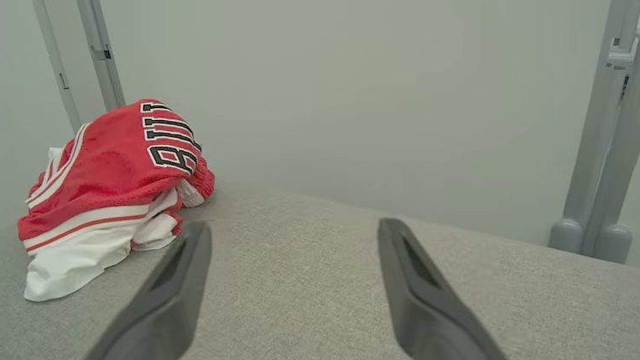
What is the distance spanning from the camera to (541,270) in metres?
0.348

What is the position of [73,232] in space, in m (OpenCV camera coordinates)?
(-0.227, 0.049, 0.364)

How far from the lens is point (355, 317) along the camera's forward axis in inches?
11.60

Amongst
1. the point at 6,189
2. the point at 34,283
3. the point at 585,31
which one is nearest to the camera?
the point at 34,283

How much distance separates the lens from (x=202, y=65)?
2.571 feet

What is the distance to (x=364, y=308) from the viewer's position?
0.995ft

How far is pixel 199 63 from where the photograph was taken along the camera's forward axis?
0.785m

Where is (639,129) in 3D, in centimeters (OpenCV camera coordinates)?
(40.4, -6.3, 56.9)

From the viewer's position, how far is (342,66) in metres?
0.674

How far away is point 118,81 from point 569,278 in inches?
35.15

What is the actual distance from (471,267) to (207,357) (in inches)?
8.61

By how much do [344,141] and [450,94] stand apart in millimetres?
184

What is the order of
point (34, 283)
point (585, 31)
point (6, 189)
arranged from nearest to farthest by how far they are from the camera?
1. point (34, 283)
2. point (585, 31)
3. point (6, 189)

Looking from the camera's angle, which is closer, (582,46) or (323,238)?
(323,238)

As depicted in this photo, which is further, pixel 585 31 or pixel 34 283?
pixel 585 31

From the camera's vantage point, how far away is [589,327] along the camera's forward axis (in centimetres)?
28.6

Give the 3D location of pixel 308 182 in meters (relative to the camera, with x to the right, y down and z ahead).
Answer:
(-0.023, 0.005, 0.791)

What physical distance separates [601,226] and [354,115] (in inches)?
15.49

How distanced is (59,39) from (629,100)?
945mm

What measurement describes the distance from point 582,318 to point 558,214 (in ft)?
1.264

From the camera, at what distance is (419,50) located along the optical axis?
2.031 feet

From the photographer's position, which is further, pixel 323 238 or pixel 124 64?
pixel 124 64

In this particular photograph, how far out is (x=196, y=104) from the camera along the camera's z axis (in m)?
0.829
